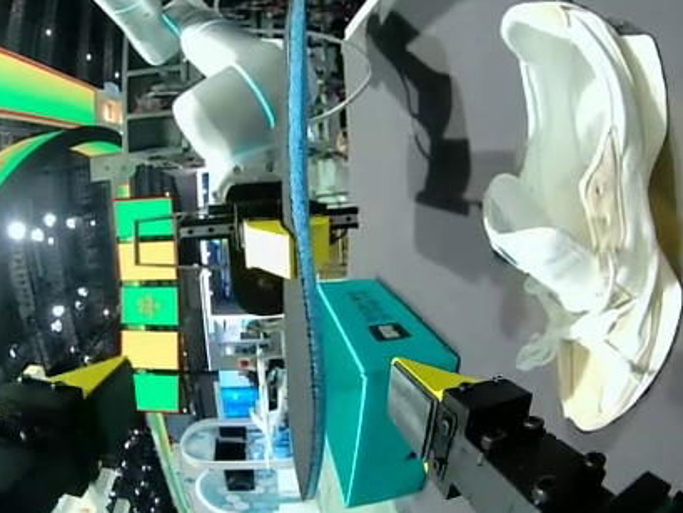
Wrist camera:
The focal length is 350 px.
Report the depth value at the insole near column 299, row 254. 0.15 m
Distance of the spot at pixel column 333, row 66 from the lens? 2.33 m
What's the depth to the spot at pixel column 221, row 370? 6.57 m
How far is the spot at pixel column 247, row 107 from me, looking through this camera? 0.36 m
